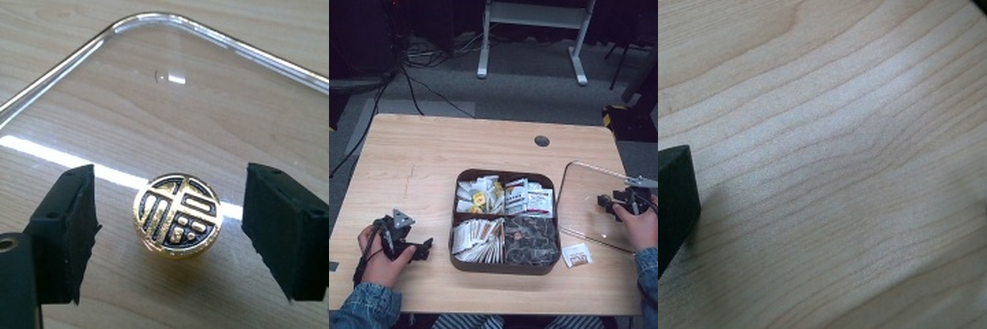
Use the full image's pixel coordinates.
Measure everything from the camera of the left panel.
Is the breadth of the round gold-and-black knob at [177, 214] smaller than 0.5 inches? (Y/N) N
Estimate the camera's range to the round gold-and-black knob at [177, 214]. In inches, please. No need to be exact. Close to 4 inches.
